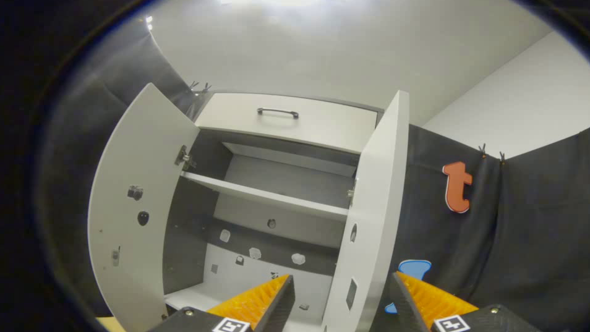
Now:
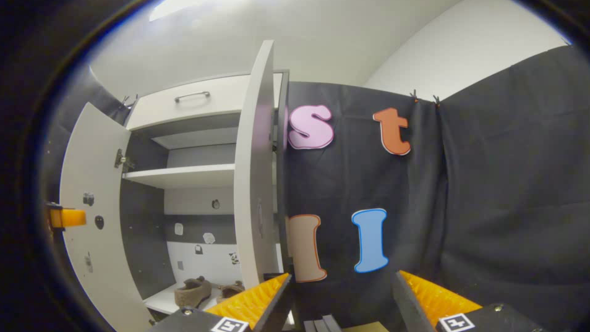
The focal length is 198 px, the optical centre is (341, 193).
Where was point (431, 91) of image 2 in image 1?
[498, 146]
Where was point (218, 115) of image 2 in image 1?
[305, 144]
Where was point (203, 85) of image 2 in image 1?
[291, 103]
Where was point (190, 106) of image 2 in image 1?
[274, 124]
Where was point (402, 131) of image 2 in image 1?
[465, 188]
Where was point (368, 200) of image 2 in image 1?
[419, 251]
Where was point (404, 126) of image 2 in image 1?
[468, 183]
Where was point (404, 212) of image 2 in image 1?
[446, 267]
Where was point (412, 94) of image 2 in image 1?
[481, 148]
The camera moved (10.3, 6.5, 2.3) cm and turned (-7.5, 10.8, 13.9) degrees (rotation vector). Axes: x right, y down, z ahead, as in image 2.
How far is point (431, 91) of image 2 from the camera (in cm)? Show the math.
Match in image 1: (498, 146)
Lens distortion: too large to triangulate
Estimated depth: about 115.9 cm
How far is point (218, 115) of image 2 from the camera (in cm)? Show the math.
Match in image 1: (305, 144)
Lens distortion: too large to triangulate
Estimated depth: about 38.5 cm
